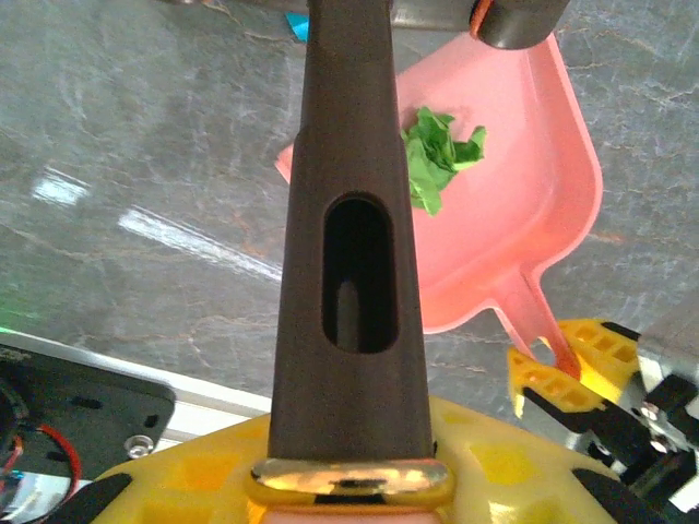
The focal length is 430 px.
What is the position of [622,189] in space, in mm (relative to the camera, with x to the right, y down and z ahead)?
(174, -46, 267)

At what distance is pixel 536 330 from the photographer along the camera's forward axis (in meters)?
0.25

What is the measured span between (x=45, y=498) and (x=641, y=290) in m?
0.42

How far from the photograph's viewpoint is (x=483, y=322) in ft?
0.93

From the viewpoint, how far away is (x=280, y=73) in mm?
192

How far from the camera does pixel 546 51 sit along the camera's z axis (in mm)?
207

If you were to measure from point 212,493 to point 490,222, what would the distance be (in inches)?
8.91

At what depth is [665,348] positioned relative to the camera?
156 millimetres

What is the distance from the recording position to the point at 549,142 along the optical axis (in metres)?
0.24

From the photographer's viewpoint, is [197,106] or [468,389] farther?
[468,389]

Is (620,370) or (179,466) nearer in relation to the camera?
(179,466)

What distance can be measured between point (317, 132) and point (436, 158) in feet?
0.47

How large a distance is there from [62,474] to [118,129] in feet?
0.64

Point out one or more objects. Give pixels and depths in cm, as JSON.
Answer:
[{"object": "dark brown brush", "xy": [347, 218], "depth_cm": 7.6}]

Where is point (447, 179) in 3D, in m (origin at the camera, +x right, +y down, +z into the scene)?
(0.052, -0.042, 0.218)

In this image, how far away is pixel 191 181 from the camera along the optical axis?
0.20 metres

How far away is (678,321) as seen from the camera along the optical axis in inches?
6.34

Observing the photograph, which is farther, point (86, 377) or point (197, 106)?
point (86, 377)
